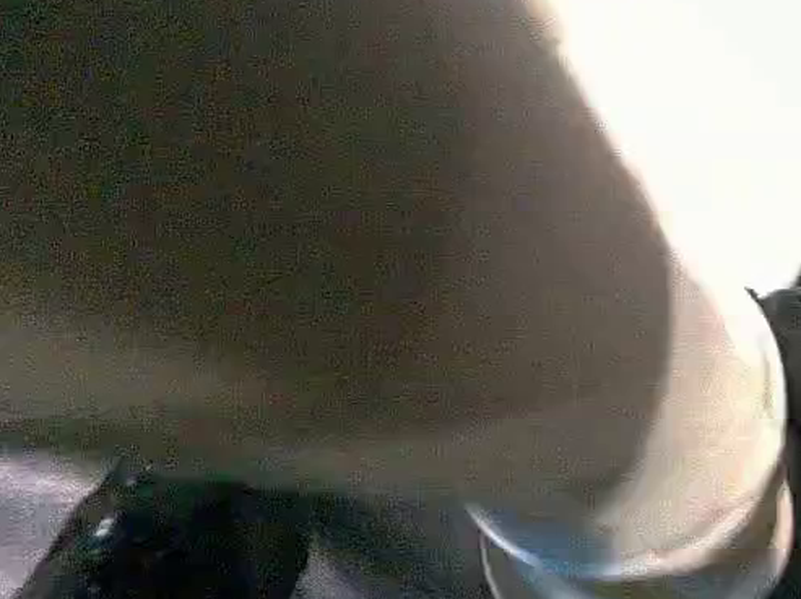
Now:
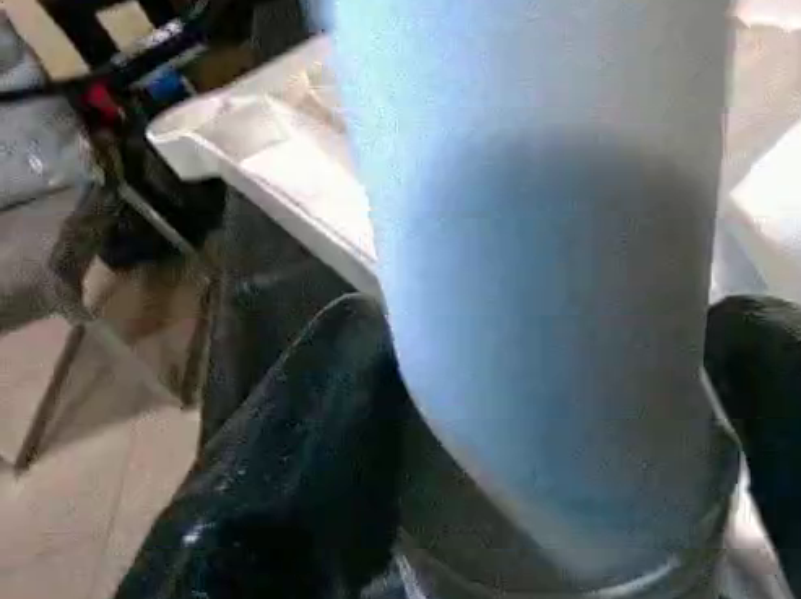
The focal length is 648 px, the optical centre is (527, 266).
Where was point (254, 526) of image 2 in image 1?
on the gripper
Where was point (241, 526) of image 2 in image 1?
on the gripper
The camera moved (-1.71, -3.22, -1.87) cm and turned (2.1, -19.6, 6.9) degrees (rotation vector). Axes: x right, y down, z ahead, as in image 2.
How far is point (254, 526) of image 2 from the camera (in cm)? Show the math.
Same point in image 1: it moves with the camera, so can't triangulate
Depth by eye ≈ 6.0 cm
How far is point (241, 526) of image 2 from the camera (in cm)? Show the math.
Same point in image 1: it moves with the camera, so can't triangulate
Depth by eye ≈ 5.9 cm
